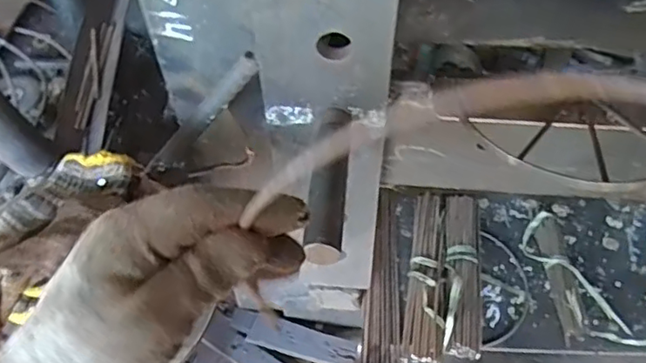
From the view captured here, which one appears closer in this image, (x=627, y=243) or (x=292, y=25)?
(x=292, y=25)

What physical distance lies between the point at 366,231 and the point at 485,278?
37.8 centimetres

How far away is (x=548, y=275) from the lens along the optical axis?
3.460ft

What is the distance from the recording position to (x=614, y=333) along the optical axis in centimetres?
96.4

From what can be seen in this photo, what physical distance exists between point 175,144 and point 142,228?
0.378m

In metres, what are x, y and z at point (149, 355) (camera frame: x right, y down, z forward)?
(-0.078, 0.078, 0.271)

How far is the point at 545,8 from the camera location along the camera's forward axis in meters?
0.811

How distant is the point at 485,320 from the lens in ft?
3.341

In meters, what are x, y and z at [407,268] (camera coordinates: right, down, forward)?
(0.150, 0.156, 1.078)

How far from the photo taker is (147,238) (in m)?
0.278

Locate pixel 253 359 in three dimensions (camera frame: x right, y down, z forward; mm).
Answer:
(-131, 337, 1140)

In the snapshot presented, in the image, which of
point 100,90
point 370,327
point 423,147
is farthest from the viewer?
point 370,327

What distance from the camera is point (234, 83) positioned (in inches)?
22.74

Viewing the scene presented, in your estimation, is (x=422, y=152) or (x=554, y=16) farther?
(x=554, y=16)

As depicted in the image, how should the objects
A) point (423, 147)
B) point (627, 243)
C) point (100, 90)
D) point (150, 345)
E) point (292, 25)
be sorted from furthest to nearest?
point (627, 243), point (100, 90), point (423, 147), point (292, 25), point (150, 345)

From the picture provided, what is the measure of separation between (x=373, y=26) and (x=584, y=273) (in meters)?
0.759

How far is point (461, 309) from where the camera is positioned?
98.7 cm

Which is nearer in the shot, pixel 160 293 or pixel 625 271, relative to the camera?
pixel 160 293

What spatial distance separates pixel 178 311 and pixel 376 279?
0.809m

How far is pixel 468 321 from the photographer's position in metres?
0.981

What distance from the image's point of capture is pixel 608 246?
3.609 ft

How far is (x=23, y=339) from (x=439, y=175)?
0.506 metres

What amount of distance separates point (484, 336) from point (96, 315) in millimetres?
843
